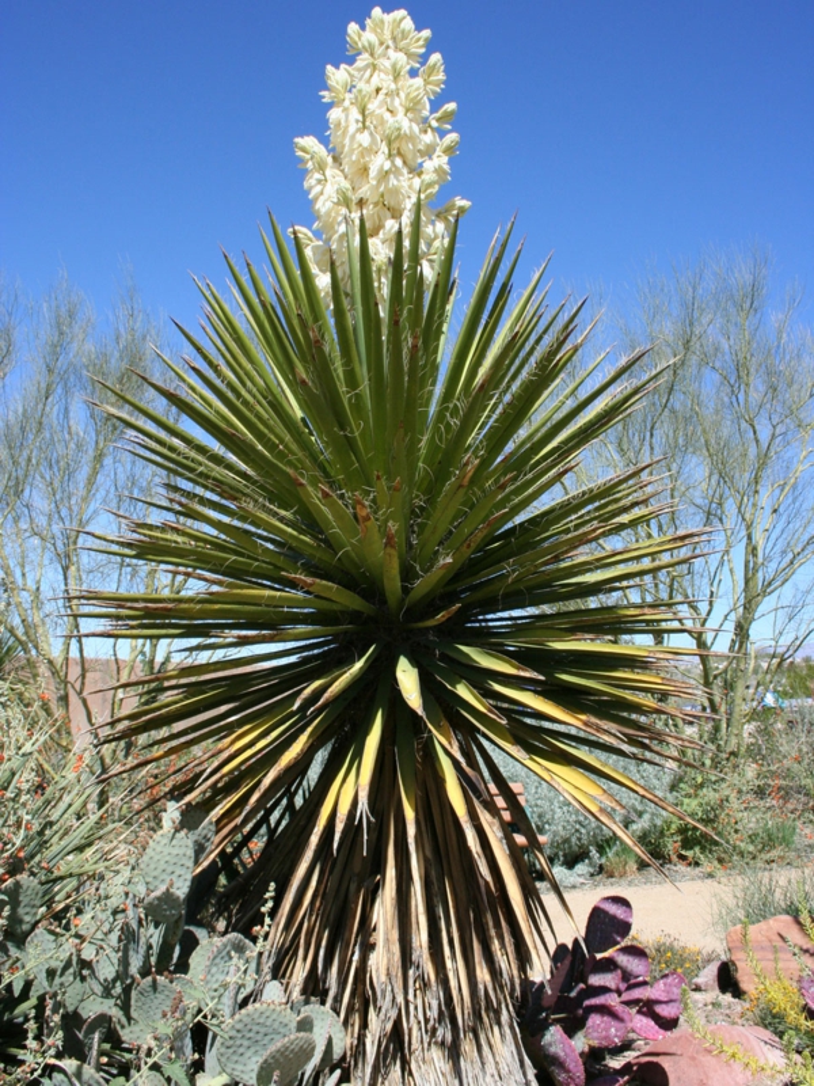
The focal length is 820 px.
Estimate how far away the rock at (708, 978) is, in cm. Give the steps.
Endpoints: (691, 982), (732, 982)
Real size: about 25.1 cm
Apparent size = 732 - 691 = 41 px
Depth = focal length * real size / apparent size = 820 * 25.1 / 41 = 502.0 cm
